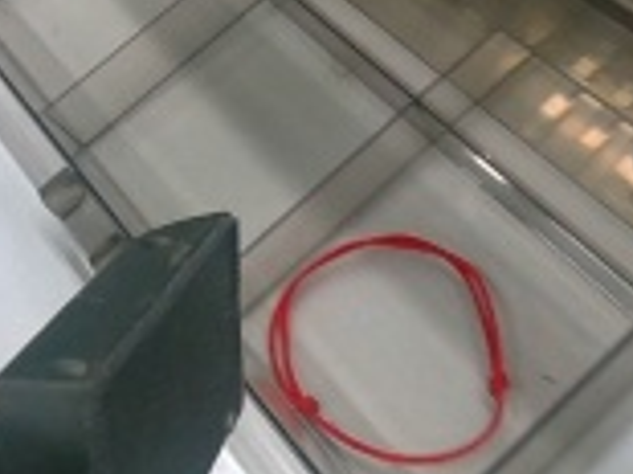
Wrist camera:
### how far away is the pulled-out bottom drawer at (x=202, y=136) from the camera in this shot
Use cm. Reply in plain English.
The distance from the camera to the pulled-out bottom drawer at (x=202, y=136) is 23.4 cm.

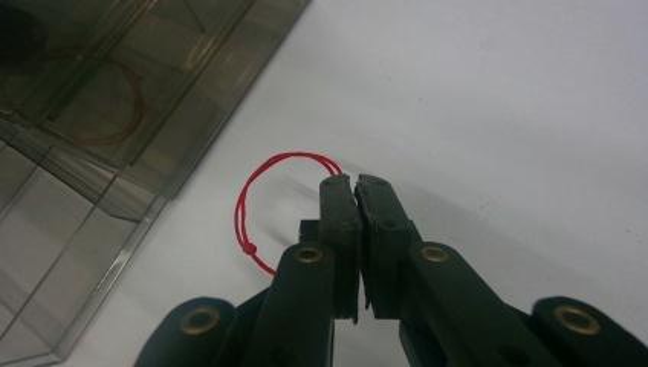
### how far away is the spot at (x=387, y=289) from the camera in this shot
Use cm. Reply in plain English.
The distance from the camera to the spot at (x=387, y=289) is 7.1 cm.

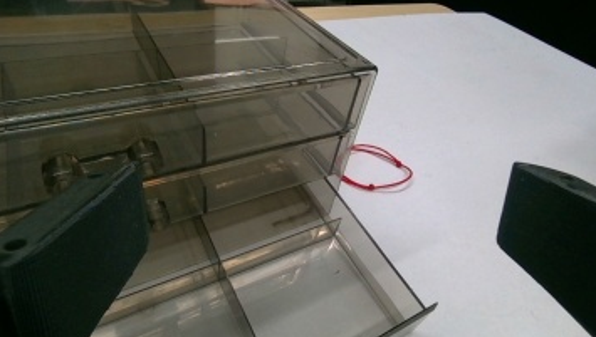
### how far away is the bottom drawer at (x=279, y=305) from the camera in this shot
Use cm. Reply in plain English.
The distance from the camera to the bottom drawer at (x=279, y=305) is 18.4 cm.

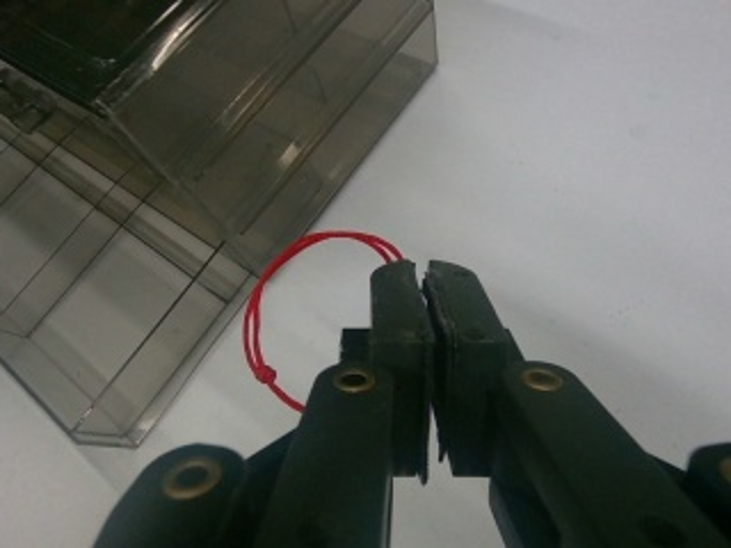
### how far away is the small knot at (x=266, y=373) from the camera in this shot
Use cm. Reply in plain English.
The distance from the camera to the small knot at (x=266, y=373) is 19.0 cm.

